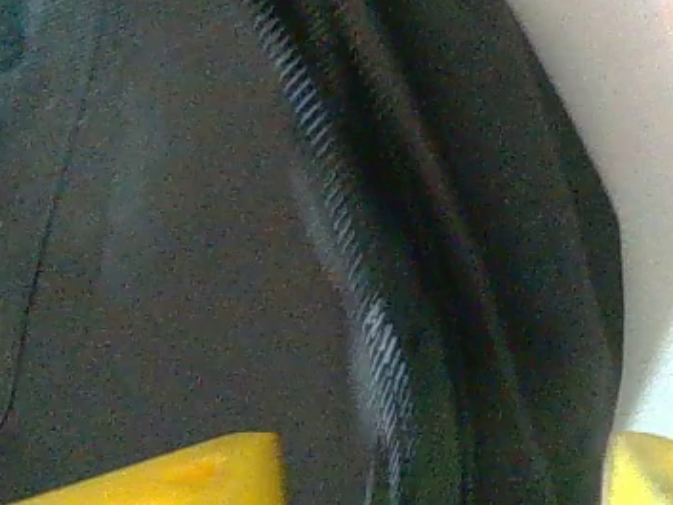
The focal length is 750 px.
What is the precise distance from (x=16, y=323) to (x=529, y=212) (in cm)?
19.6

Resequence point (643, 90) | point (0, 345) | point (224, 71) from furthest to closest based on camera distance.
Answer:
point (0, 345), point (224, 71), point (643, 90)

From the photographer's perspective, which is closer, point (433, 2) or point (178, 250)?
point (433, 2)

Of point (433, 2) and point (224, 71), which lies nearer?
point (433, 2)

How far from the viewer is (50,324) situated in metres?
0.257

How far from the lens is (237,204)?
0.193 meters

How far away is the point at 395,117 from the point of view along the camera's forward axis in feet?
0.417

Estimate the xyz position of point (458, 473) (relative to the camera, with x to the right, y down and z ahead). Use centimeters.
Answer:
(2.2, 3.9, 13.4)

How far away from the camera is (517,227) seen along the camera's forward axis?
13.1 cm

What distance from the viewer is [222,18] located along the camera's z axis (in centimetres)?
18.1

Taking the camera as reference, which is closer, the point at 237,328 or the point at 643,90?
the point at 643,90

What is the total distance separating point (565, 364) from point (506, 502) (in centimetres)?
2.7

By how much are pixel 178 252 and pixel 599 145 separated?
0.399 feet

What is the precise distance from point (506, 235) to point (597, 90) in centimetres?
3.3

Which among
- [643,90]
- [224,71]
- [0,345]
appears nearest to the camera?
[643,90]

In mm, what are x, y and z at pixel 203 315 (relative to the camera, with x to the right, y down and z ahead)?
(-36, 17, 212)

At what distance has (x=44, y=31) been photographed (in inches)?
8.59

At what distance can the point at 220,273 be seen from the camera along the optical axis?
0.203 m

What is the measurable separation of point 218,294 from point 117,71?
6.7 cm

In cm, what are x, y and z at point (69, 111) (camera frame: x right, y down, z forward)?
(-7.6, -4.1, 22.4)

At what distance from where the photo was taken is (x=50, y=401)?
0.269 metres

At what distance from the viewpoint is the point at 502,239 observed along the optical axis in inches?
5.16

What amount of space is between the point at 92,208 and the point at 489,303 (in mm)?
141
